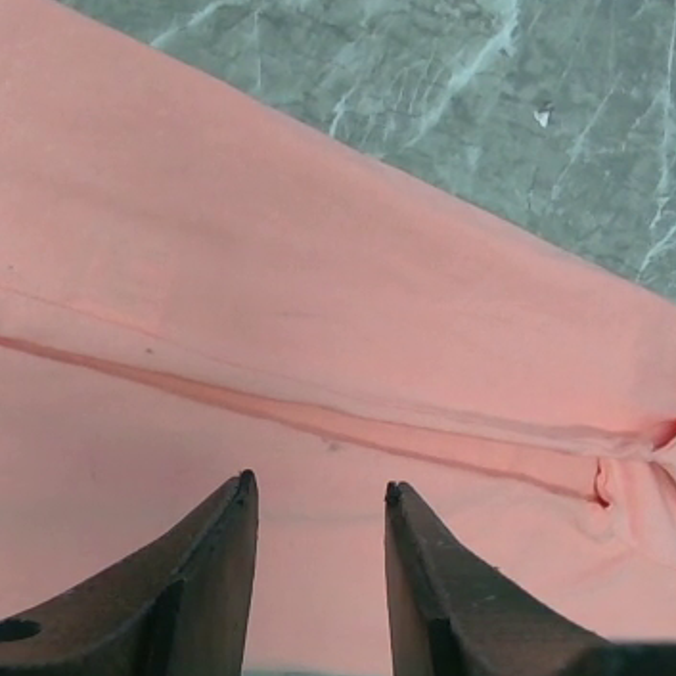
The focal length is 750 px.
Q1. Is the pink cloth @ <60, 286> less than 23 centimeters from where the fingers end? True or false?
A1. True

